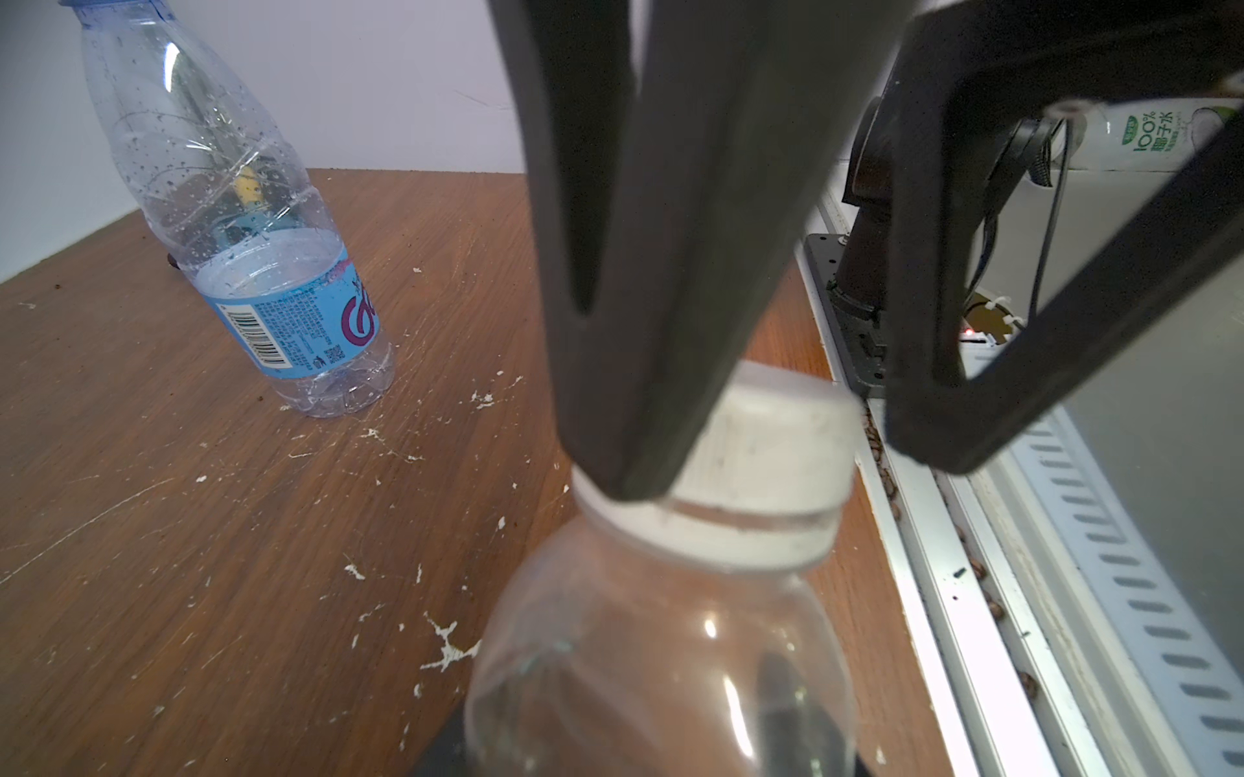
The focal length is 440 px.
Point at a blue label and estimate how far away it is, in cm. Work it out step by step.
Pixel: (308, 327)
Endpoints: (285, 290), (314, 374)
Size in pixels = sqrt((314 - 285)^2 + (374 - 290)^2) = 89 px
True size ≈ 4.5 cm
Distance from the camera = focal length * true size / size in pixels = 440 * 4.5 / 89 = 22.2 cm
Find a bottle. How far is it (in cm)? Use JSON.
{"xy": [214, 173], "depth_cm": 18.3}
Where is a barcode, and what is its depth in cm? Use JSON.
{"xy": [240, 314], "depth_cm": 21.4}
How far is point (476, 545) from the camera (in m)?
0.22
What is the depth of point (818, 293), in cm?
36.4
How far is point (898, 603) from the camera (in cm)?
20.0
